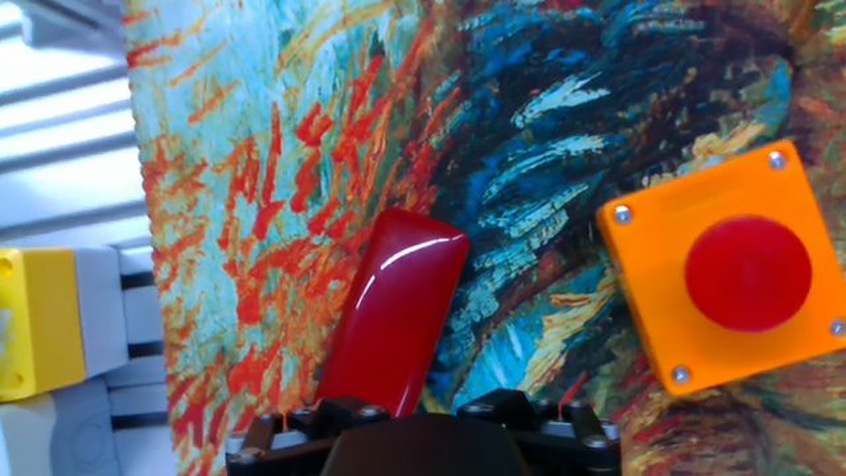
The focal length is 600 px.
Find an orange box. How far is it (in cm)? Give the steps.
Location: (738, 302)
Opposite edges: (694, 174), (763, 370)
Span in the image = sqrt((763 - 694)**2 + (370 - 174)**2) = 208 px
Real span ~ 7.8 cm
Depth = focal length * real span / span in the image = 600 * 7.8 / 208 = 22.5 cm
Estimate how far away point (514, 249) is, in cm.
30.1
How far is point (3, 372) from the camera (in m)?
0.275
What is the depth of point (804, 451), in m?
0.280
